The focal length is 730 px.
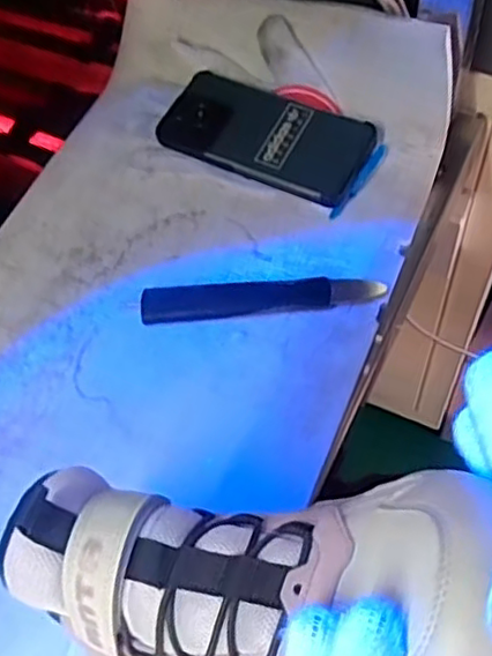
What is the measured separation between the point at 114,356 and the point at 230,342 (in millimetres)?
80

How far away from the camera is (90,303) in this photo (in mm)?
530

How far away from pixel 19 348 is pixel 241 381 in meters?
0.159

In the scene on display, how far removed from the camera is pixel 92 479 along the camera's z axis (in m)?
0.307

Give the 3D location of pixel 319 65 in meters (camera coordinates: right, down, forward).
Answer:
(0.059, -0.212, 0.580)

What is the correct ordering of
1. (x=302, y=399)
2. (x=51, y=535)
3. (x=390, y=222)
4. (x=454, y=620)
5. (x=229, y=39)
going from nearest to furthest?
(x=454, y=620)
(x=51, y=535)
(x=302, y=399)
(x=390, y=222)
(x=229, y=39)

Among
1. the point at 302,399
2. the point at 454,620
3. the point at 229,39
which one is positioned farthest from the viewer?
the point at 229,39

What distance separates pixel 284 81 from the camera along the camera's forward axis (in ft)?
1.952

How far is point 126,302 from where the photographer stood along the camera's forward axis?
52.6cm

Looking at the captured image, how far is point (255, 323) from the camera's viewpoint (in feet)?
1.673

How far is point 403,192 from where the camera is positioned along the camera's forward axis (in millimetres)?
564

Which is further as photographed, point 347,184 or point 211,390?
point 347,184

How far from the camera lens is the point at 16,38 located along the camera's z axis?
761mm

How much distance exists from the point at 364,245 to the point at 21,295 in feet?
0.835

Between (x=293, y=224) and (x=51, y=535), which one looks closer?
(x=51, y=535)

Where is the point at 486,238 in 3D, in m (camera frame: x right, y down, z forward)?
(0.247, -0.092, 0.743)

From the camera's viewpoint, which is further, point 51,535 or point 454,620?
point 51,535

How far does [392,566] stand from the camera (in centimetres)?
21.9

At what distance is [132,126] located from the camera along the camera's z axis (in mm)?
611

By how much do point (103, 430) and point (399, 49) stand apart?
350 mm

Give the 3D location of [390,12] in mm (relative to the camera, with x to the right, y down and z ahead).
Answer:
(104, -227, 515)

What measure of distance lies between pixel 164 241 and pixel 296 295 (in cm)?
11.4

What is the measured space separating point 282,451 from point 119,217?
228 millimetres
